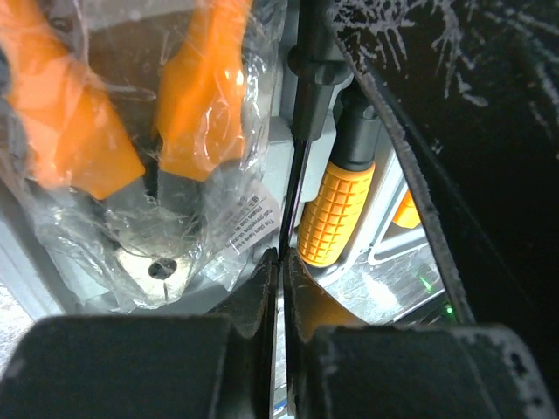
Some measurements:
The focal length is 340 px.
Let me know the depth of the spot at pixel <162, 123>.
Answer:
0.07 m or so.
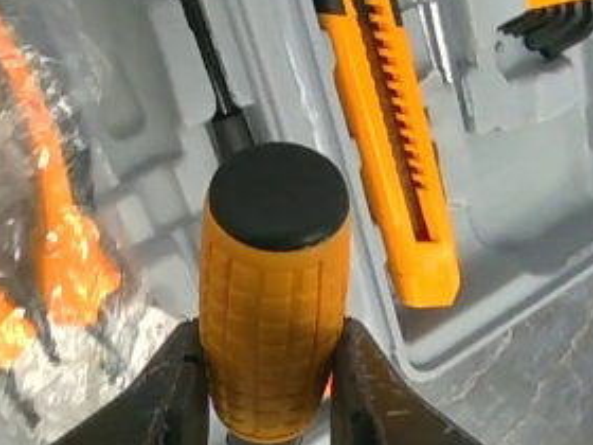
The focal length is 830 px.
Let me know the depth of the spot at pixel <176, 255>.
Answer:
0.22 m or so.
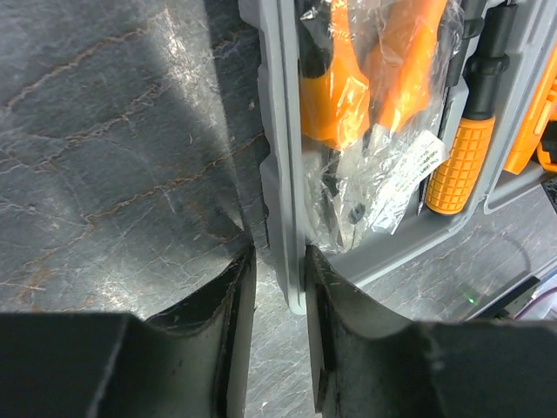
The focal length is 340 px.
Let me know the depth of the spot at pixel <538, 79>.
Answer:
0.15 m or so.
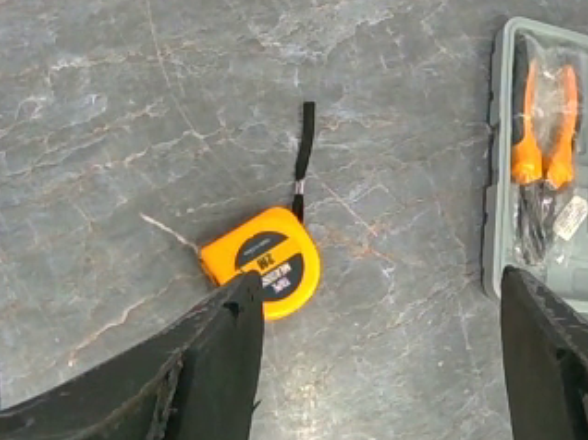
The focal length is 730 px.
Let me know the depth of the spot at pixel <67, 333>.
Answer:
0.41 m or so.
